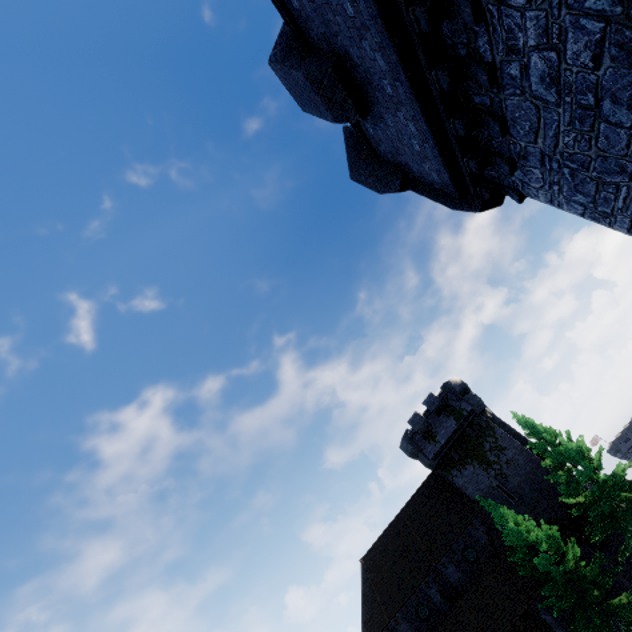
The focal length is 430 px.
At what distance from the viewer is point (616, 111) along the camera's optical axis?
5114 millimetres

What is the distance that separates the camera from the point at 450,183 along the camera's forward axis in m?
8.87

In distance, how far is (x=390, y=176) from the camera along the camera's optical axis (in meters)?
10.4

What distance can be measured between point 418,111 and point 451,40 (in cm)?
142

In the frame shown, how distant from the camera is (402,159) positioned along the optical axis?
967cm

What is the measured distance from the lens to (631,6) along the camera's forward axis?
4.01 meters

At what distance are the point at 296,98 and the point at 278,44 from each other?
1.00m

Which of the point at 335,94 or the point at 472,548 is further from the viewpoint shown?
the point at 472,548

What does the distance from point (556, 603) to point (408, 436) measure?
1595 centimetres

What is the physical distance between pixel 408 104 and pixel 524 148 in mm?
2070

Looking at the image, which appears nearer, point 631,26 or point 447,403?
point 631,26

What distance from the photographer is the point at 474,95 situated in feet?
22.0

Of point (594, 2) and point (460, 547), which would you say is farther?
point (460, 547)

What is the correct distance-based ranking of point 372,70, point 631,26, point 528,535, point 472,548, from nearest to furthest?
point 631,26, point 372,70, point 528,535, point 472,548

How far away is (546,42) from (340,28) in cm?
323

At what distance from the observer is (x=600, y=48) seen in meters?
4.58

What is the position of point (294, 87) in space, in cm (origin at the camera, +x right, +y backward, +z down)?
(-41, -879, -457)

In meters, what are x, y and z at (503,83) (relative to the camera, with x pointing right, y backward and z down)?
(2.65, -6.03, -3.24)

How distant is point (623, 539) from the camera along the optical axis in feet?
92.0

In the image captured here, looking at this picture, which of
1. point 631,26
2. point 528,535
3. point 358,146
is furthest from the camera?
point 528,535

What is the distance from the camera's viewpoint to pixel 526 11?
483 centimetres

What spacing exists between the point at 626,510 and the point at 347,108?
92.1ft

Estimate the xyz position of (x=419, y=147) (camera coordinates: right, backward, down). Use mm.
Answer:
(2084, -8553, -3322)
